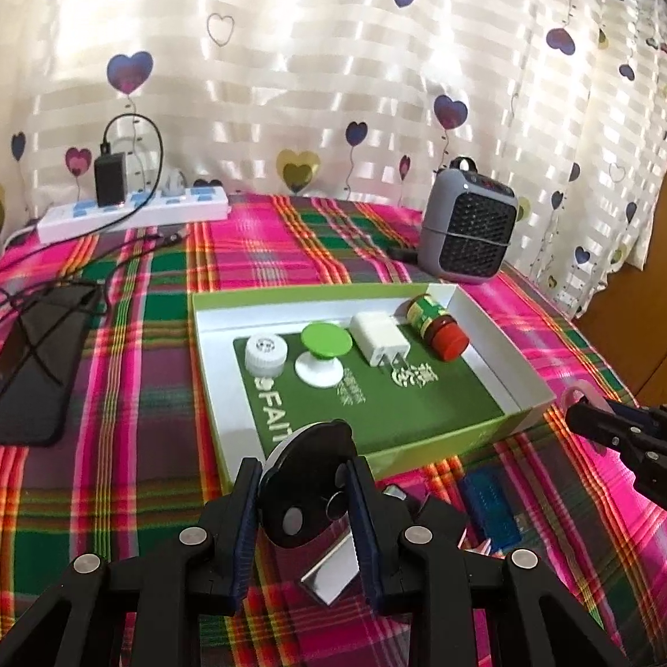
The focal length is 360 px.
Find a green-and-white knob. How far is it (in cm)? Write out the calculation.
Location: (325, 345)
Edges: (316, 388), (329, 323)
Size in pixels = sqrt((329 - 316)^2 + (388 - 323)^2) = 66 px
Real size: about 4.3 cm
Depth = focal length * real size / size in pixels = 360 * 4.3 / 66 = 23.5 cm
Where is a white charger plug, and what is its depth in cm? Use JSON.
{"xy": [379, 337], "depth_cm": 25.1}
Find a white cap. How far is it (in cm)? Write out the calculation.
Location: (265, 353)
Edges: (265, 332), (265, 378)
Size in pixels = 378 - 332 = 46 px
Real size: about 3.1 cm
Depth = focal length * real size / size in pixels = 360 * 3.1 / 46 = 24.3 cm
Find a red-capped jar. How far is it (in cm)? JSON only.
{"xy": [437, 328], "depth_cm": 26.4}
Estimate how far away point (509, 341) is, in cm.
25.6
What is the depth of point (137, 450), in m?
0.183
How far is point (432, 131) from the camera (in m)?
0.476
